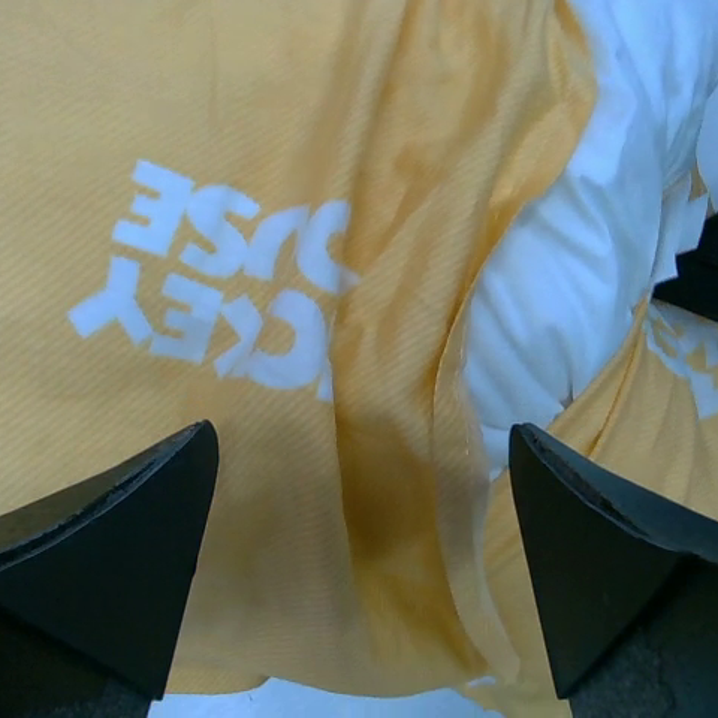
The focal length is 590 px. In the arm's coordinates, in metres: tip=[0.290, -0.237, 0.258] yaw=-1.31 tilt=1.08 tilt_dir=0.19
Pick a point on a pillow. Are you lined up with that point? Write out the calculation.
Pillow: pixel (582, 269)
Where the gripper would land, going straight down: (352, 442)
Gap right in the picture ≈ 0.080 m
Gap up in the picture ≈ 0.063 m
Picture right, in the arm's axes = (cos(yaw), sin(yaw)) = (cos(-1.31), sin(-1.31)) = (0.258, -0.966)
Picture up, in the arm's axes = (-sin(yaw), cos(yaw)) = (0.966, 0.258)
Move = gap right × picture right + gap up × picture up = 0.080 × (0.258, -0.966) + 0.063 × (0.966, 0.258) = (0.081, -0.061) m
New position = tip + move = (0.290, -0.237) + (0.081, -0.061) = (0.371, -0.298) m
Distance to move = √(0.081² + (-0.061)²) = 0.101 m
Lined up (within 0.02 m)? 0.101 ≥ 0.02, so no
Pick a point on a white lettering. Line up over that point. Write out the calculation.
White lettering: pixel (198, 320)
Where the gripper would land, going straight down: (352, 442)
Gap right in the picture ≈ -0.048 m
Gap up in the picture ≈ 0.034 m
Picture right, in the arm's axes = (cos(yaw), sin(yaw)) = (cos(-1.31), sin(-1.31)) = (0.258, -0.966)
Picture up, in the arm's axes = (-sin(yaw), cos(yaw)) = (0.966, 0.258)
Move = gap right × picture right + gap up × picture up = -0.048 × (0.258, -0.966) + 0.034 × (0.966, 0.258) = (0.020, 0.055) m
New position = tip + move = (0.290, -0.237) + (0.020, 0.055) = (0.310, -0.182) m
Distance to move = √(0.020² + 0.055²) = 0.059 m
Lined up to begin with (within 0.02 m)? 0.059 ≥ 0.02, so no
